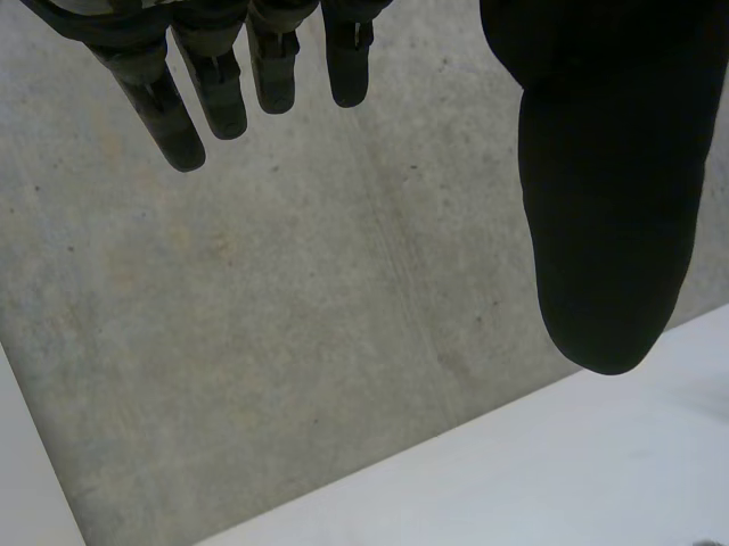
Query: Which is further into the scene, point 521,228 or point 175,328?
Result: point 521,228
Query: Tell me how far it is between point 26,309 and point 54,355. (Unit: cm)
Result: 7.3 cm
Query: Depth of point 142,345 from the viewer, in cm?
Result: 64.6 cm
